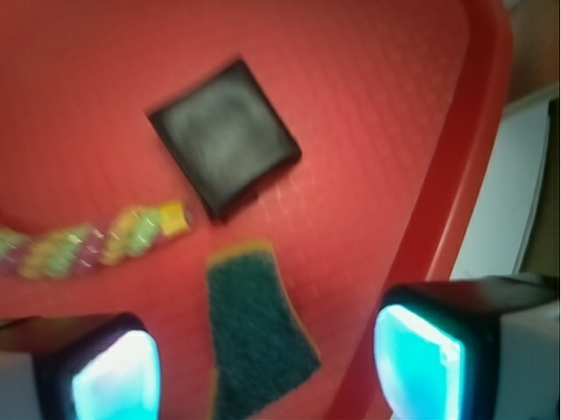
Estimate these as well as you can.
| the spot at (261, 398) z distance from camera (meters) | 0.093 |
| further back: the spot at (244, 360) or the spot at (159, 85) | spot at (159, 85) |
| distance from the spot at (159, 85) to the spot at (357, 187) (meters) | 0.098 |
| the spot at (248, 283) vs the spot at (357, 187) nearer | spot at (248, 283) |
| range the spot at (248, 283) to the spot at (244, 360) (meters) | 0.026 |
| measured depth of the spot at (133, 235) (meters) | 0.105 |
